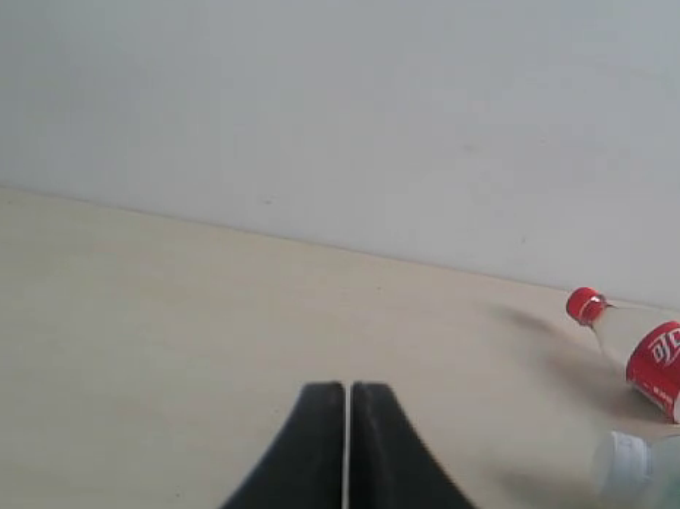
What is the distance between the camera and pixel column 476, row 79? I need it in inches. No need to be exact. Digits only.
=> 25
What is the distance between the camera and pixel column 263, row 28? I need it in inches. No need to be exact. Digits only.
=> 24
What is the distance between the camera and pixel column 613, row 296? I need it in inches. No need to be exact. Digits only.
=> 29
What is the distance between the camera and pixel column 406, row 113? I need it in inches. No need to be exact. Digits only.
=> 25
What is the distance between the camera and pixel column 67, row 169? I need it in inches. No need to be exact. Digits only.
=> 26
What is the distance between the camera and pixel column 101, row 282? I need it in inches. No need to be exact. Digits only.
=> 22
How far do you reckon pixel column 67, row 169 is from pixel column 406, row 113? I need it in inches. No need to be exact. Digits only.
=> 12
